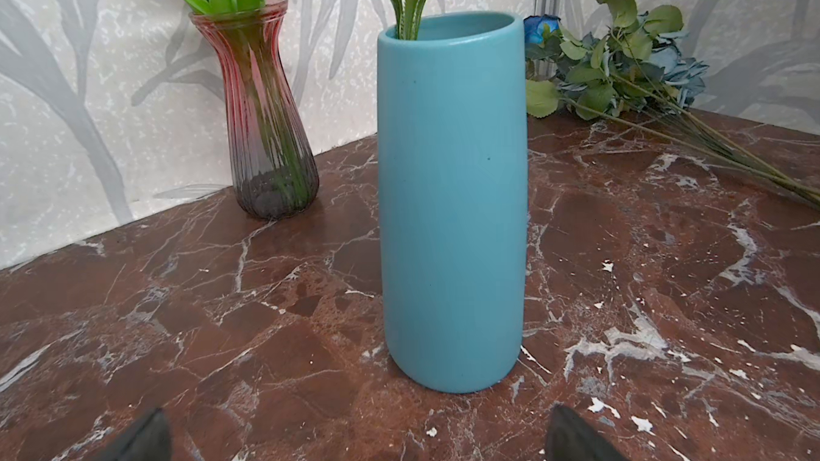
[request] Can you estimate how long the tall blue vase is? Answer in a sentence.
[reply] It's about 22.3 cm long.
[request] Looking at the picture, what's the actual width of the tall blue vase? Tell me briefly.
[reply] Around 8.4 cm across.
